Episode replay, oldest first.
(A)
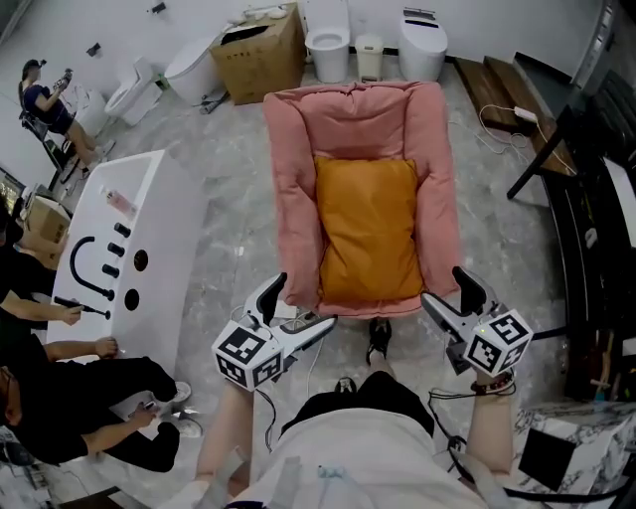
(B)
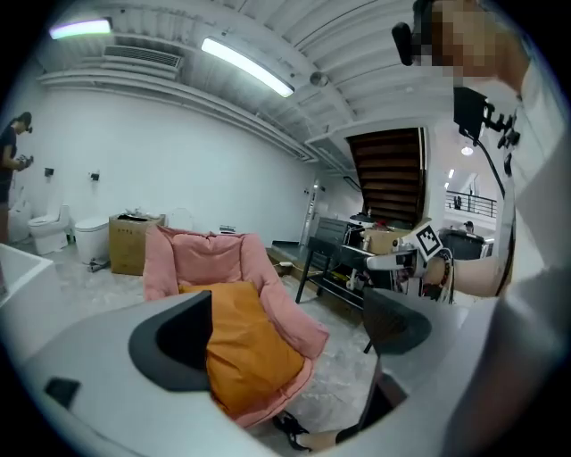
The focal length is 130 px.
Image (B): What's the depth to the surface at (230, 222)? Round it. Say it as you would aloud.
eight feet
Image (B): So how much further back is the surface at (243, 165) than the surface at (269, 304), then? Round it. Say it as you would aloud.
six feet
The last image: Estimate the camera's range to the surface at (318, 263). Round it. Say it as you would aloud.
seven feet
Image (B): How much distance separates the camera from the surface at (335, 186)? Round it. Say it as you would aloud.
fourteen feet
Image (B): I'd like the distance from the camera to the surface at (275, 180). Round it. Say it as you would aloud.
ten feet
